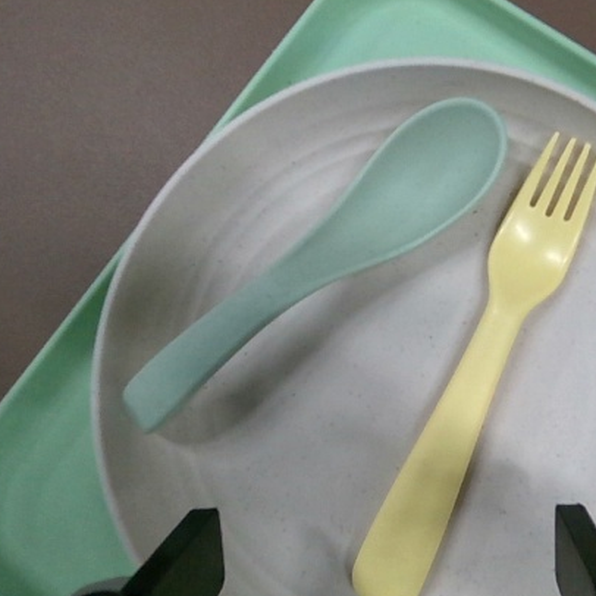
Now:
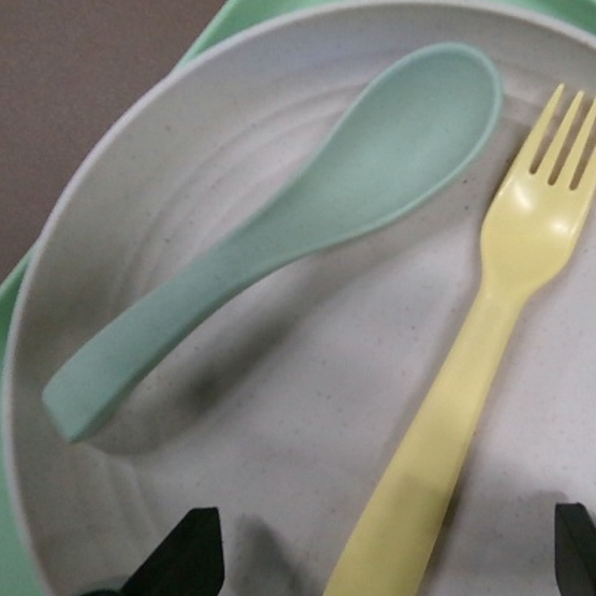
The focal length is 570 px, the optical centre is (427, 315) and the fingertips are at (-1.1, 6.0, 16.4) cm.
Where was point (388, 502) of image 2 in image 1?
[409, 485]
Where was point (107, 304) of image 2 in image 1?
[171, 316]
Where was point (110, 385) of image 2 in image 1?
[181, 386]
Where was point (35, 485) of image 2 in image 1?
[118, 467]
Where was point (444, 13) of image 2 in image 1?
[457, 73]
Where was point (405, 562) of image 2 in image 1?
[423, 536]
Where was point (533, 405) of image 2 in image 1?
[532, 403]
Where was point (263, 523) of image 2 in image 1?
[304, 501]
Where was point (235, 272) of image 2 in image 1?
[284, 292]
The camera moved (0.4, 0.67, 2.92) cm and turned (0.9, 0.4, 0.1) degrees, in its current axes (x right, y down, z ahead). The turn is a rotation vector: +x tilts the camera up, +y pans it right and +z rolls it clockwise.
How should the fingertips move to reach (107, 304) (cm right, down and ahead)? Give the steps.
In image 1: (171, 316)
Lens distortion: small
With the camera's turn undone = (171, 316) rotated by (-0.9, -0.4, -0.1) degrees = (166, 325)
Disparity in x = 166 - 107 = 59 px
Pixels from centre = 166 - 427 = -261 px
Depth = (focal length * move right - pixels from centre * move ahead) / disparity = (570 * 0.4 - (-261) * 2.92) / 59 = (228 - (-762.12)) / 59 = 990.12 / 59 = 16.8 cm
Right of the camera = (x - centre x) * depth / focal length = (107 - 427) * 16.8 / 570 = -9.4 cm
Down from the camera = (y - centre y) * depth / focal length = (304 - 315) * 16.8 / 570 = -0.3 cm
From the fingertips = (right, down, depth) - fingertips = (-9.4, -0.3, 16.8) - (-1.1, 6.0, 16.4) = (-8.3, -6.3, 0.4) cm
Between the fingers? no
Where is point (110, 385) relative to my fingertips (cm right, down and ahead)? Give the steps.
In image 1: (181, 386)
Lens distortion: small
With the camera's turn undone = (181, 386) rotated by (-0.9, -0.4, -0.1) degrees = (176, 396)
Disparity in x = 176 - 110 = 66 px
Pixels from centre = 176 - 427 = -251 px
Depth = (focal length * move right - pixels from centre * move ahead) / disparity = (570 * 0.4 - (-251) * 2.92) / 66 = (228 - (-732.92)) / 66 = 960.92 / 66 = 14.6 cm
Right of the camera = (x - centre x) * depth / focal length = (110 - 427) * 14.6 / 570 = -8.1 cm
Down from the camera = (y - centre y) * depth / focal length = (385 - 315) * 14.6 / 570 = 1.8 cm
From the fingertips = (right, down, depth) - fingertips = (-8.1, 1.8, 14.6) - (-1.1, 6.0, 16.4) = (-7.0, -4.2, -1.8) cm
Between the fingers? no
